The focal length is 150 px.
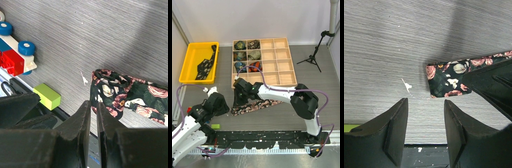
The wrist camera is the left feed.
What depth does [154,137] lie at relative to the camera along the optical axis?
0.032 m

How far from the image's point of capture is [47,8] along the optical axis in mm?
221

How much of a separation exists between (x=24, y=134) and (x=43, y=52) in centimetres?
25.0

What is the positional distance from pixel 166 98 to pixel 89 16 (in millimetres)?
131

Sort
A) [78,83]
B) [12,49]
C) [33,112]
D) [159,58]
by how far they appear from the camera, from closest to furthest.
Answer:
[159,58] → [78,83] → [12,49] → [33,112]

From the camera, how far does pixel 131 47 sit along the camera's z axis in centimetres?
16.8

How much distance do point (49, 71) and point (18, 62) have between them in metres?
0.053

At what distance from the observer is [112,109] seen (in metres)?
0.164

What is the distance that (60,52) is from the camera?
242 mm

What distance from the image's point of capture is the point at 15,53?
267mm

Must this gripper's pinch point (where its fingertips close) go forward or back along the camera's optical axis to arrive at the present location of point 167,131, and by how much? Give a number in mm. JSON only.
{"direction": "back", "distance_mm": 116}

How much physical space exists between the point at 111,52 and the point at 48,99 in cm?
15.1

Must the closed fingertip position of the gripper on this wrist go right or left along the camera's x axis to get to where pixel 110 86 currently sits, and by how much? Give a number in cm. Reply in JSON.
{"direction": "right", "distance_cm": 1.8}

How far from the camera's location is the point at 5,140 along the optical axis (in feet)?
0.112

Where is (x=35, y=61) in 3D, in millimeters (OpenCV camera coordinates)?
(-92, -43, 296)

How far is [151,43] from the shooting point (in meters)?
0.153

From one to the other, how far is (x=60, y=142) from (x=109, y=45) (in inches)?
6.28

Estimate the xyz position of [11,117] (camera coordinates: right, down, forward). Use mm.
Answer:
(-81, 37, 176)

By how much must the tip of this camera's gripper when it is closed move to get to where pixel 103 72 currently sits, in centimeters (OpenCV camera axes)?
(1.6, -3.5, 4.4)

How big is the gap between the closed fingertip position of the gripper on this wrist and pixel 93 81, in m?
0.036

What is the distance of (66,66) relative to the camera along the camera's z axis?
0.249 m

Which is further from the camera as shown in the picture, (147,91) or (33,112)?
(33,112)

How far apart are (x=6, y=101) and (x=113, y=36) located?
139mm

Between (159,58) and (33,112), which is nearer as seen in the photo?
(159,58)

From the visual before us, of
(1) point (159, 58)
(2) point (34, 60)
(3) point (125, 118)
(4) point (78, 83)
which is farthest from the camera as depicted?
(2) point (34, 60)

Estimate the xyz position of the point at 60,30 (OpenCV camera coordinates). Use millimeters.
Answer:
(-33, -77, 223)
